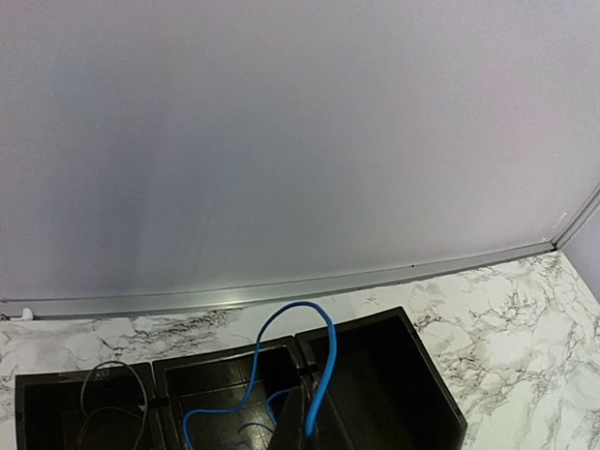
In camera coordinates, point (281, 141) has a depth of 267 mm.
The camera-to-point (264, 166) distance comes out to 281 mm.
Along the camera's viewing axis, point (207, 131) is 239 mm out.
